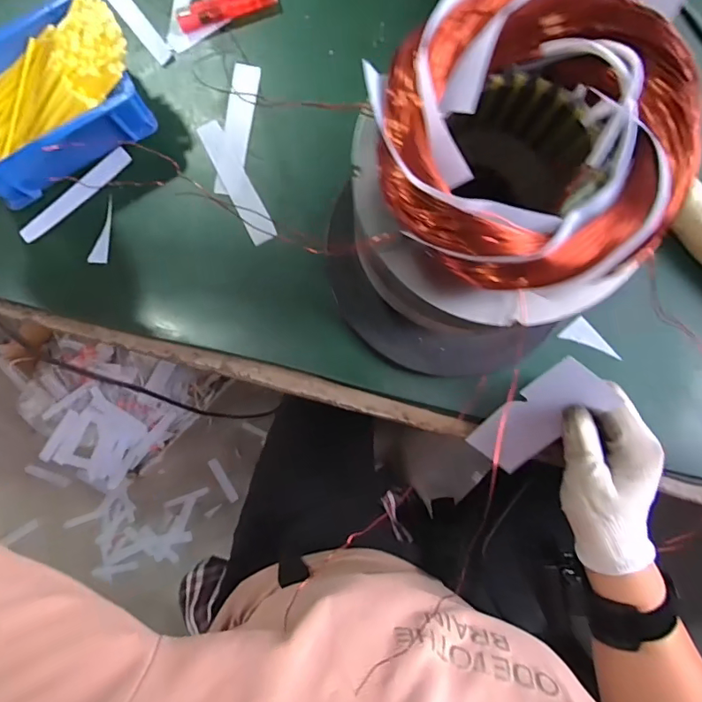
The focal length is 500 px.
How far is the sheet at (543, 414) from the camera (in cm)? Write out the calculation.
Edges: (482, 454), (599, 377)
True size ~ 10.1 cm
Apparent size = sqrt((599 - 482)**2 + (454 - 377)**2) = 140 px
Depth = focal length * true size / apparent size = 500 * 10.1 / 140 = 36.1 cm
